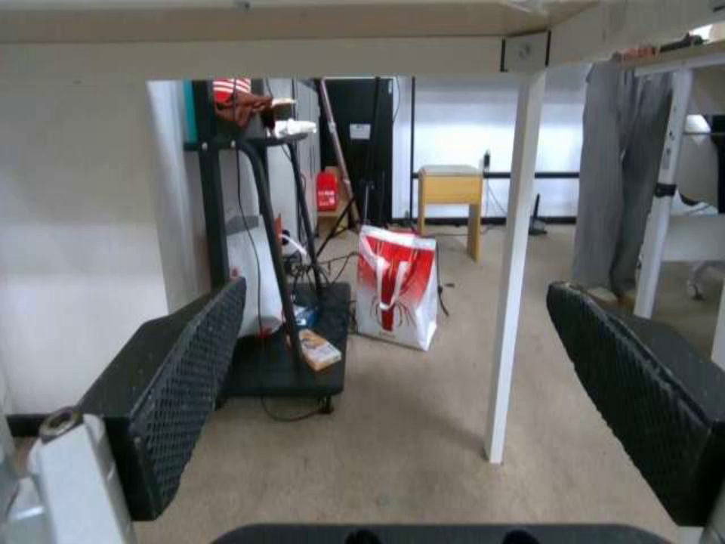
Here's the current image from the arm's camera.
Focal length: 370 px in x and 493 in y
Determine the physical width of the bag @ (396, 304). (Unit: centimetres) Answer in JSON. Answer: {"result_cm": 29.1}
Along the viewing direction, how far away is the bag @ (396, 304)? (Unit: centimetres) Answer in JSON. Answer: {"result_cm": 131.7}
